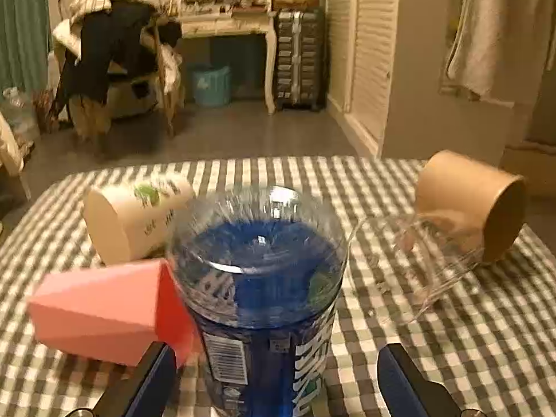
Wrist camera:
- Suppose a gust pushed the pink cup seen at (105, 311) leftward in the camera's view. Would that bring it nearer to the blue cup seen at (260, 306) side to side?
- no
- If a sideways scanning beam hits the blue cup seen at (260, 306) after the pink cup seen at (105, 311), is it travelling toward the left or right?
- right
